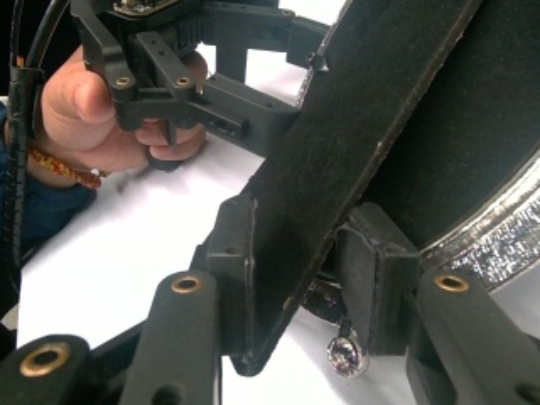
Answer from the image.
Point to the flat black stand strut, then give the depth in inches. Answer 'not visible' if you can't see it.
(346, 144), 3.7 inches
